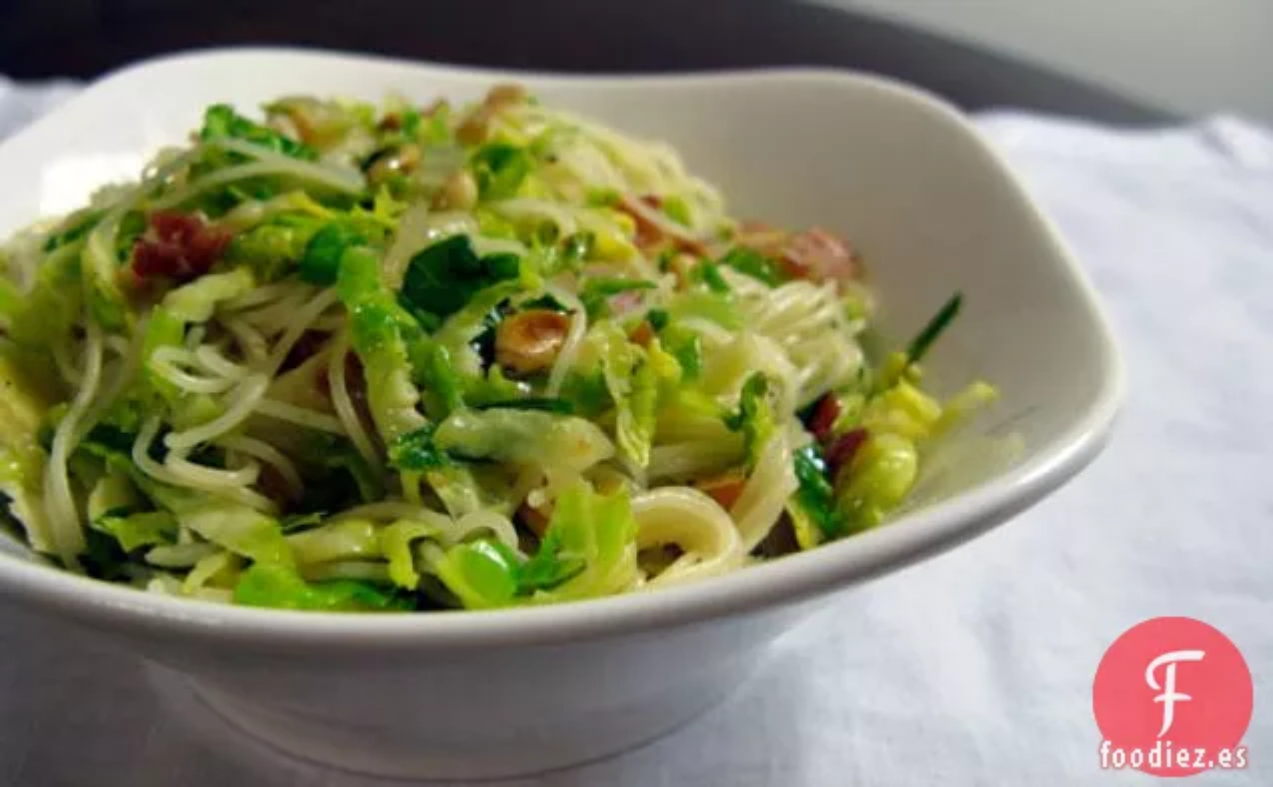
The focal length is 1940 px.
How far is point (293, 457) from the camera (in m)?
0.364
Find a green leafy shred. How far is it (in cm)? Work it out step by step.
Position in the image: (313, 593)
Opposite edges: (235, 585), (415, 605)
Size in pixels = sqrt((415 - 235)^2 + (605 - 585)^2) = 181 px
Actual size ≈ 3.1 cm
Depth = focal length * actual size / size in pixels = 1940 * 3.1 / 181 = 33.2 cm
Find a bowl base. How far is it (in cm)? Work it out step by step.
Position in the image: (411, 759)
Opposite edges: (165, 699), (717, 705)
Size in pixels = sqrt((717 - 165)^2 + (705 - 699)^2) = 552 px
Actual size ≈ 10.0 cm
Depth = focal length * actual size / size in pixels = 1940 * 10.0 / 552 = 35.1 cm
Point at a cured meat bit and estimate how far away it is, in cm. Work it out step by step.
Position in the image: (803, 253)
Opposite edges: (739, 233), (859, 269)
Size in pixels = sqrt((859 - 739)^2 + (269 - 233)^2) = 125 px
Actual size ≈ 2.9 cm
Depth = focal length * actual size / size in pixels = 1940 * 2.9 / 125 = 45.0 cm
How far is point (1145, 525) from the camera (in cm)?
42.8
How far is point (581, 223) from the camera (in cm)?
40.2
